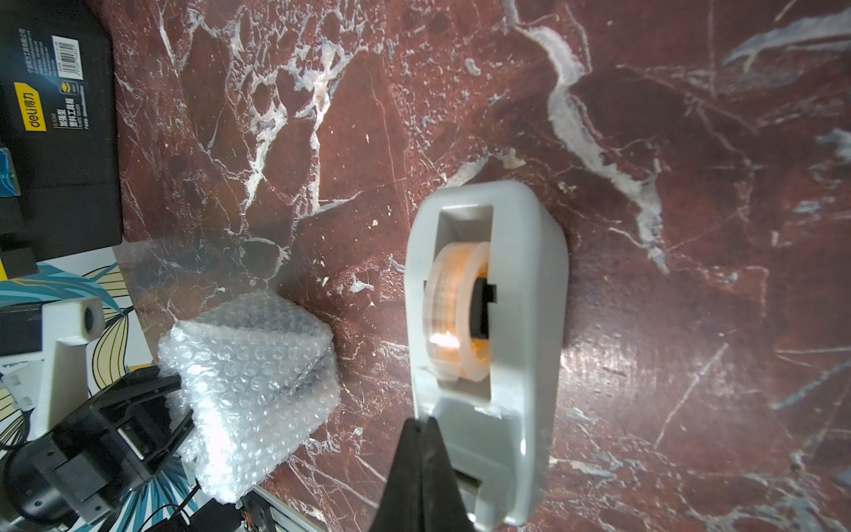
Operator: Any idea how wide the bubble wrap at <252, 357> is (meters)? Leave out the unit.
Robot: 0.136
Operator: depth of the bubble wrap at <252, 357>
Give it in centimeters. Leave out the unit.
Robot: 20.3
